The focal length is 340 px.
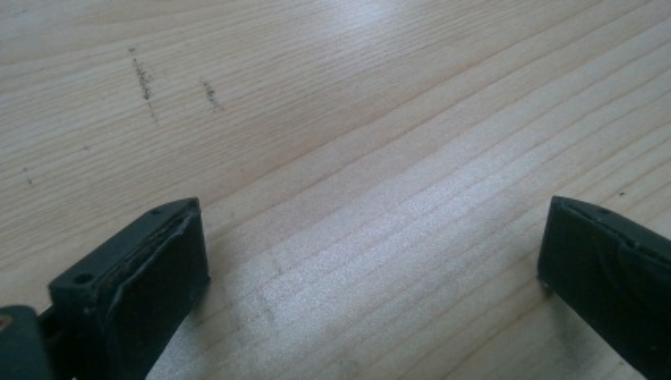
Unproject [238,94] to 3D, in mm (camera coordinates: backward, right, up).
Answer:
(-126, -36, 35)

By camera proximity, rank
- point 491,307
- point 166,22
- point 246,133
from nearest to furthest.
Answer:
point 491,307 → point 246,133 → point 166,22

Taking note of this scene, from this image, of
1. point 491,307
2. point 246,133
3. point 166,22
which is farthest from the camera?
point 166,22

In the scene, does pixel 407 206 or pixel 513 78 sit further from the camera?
pixel 513 78

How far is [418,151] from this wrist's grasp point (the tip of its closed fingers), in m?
0.027

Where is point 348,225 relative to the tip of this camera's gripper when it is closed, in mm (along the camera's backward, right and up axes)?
(10, -6, -3)

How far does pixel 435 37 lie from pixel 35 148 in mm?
153

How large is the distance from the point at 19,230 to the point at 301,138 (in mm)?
91

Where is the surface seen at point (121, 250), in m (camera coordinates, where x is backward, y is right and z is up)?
(-0.063, -0.040, -0.011)

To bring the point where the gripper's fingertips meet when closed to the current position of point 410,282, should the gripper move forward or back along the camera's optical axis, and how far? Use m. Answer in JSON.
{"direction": "back", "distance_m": 0.017}

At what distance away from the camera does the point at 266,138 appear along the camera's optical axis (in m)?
0.118

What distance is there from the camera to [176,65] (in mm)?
133

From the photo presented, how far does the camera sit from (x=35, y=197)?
10.9 cm

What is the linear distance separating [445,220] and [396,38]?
7.9 centimetres

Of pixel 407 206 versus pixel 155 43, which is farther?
pixel 155 43

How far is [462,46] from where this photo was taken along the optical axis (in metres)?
0.137

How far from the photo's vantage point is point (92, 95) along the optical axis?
12.7 centimetres

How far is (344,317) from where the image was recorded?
92mm

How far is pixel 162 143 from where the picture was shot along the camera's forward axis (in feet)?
0.385

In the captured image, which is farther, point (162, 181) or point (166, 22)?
point (166, 22)

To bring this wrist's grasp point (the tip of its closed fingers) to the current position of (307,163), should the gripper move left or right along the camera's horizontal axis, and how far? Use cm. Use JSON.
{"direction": "left", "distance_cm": 1.9}

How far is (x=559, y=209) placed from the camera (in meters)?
0.078

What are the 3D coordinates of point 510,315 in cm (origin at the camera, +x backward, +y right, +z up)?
(-9.2, 4.7, -3.4)

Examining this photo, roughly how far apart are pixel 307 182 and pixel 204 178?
3.4cm

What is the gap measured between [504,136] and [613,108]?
44mm

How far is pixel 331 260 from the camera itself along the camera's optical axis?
0.099m
